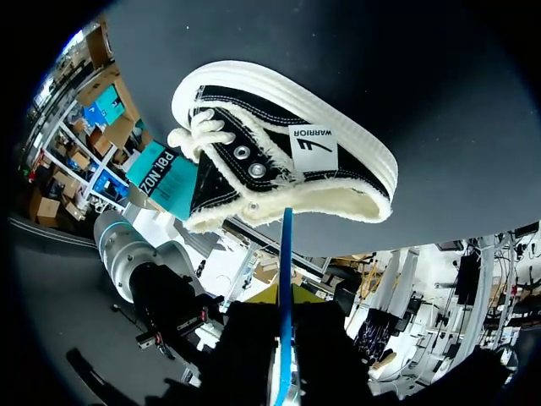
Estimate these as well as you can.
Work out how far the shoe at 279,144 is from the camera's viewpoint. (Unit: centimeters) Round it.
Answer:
approx. 12 centimeters
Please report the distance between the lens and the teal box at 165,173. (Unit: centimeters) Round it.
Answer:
approx. 41 centimeters
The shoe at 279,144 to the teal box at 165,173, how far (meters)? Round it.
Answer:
approx. 0.44 meters
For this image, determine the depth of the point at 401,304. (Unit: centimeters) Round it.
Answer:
approx. 128 centimeters
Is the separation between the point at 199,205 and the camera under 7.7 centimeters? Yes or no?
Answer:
no
